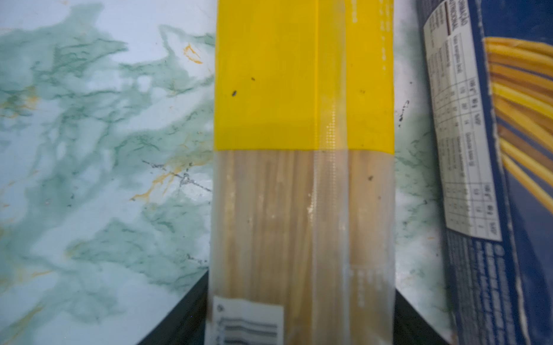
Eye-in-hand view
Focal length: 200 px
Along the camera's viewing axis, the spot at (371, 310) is 0.064m out.
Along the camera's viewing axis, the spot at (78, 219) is 0.104m out.
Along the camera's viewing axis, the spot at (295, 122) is 0.071m out.
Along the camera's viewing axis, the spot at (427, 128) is 0.103m out.
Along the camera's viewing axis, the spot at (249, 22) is 0.080m out.
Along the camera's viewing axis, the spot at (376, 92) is 0.072m out.
